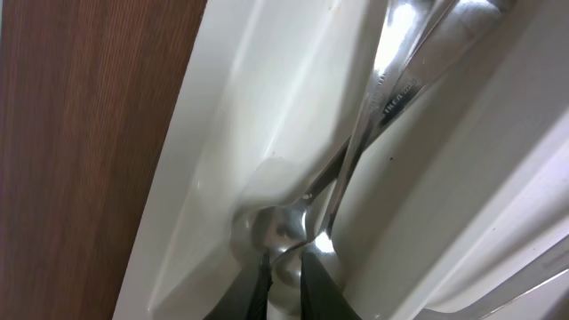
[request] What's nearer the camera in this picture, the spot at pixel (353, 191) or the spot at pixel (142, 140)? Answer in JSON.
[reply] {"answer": "spot at pixel (353, 191)"}
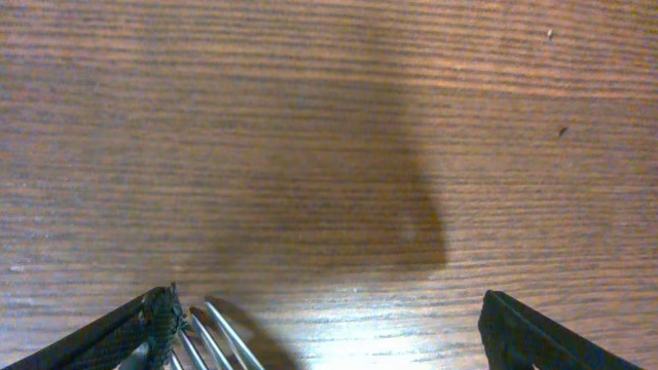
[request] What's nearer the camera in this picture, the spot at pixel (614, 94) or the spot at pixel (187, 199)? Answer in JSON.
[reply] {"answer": "spot at pixel (187, 199)"}
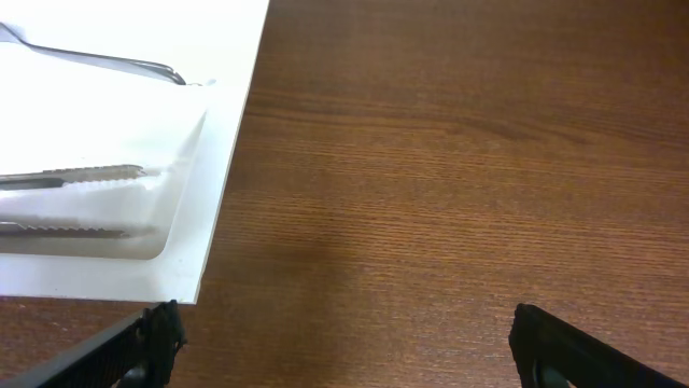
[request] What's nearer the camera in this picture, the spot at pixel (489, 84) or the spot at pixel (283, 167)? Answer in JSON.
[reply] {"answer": "spot at pixel (283, 167)"}
